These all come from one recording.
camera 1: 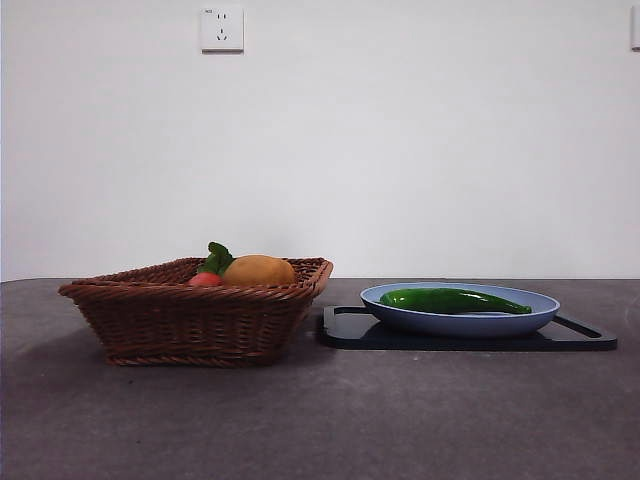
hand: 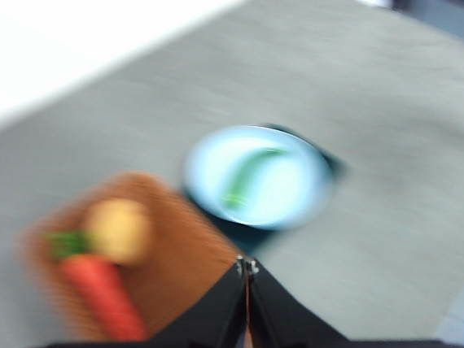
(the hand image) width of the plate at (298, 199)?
245 millimeters
